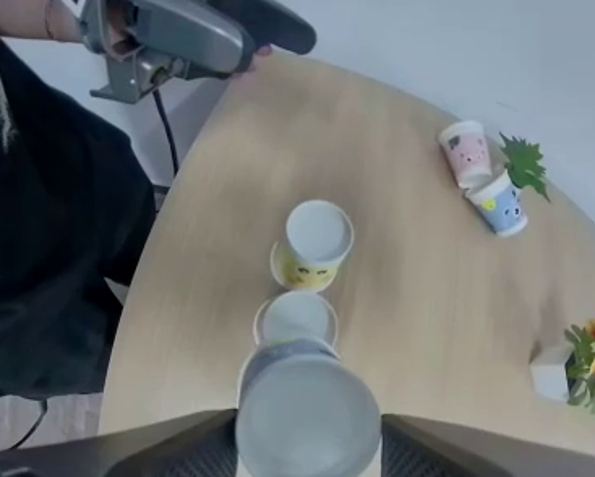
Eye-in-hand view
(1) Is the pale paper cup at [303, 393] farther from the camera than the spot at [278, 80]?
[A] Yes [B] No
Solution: [B] No
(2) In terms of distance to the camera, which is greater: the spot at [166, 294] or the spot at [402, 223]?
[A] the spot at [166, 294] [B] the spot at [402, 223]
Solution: [B] the spot at [402, 223]
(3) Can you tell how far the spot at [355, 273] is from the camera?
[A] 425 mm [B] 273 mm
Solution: [B] 273 mm
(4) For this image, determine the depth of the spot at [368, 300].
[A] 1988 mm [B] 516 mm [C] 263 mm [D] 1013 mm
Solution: [C] 263 mm
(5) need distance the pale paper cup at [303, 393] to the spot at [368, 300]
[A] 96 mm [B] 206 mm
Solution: [B] 206 mm
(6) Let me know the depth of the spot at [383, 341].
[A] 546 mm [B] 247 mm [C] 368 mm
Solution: [B] 247 mm
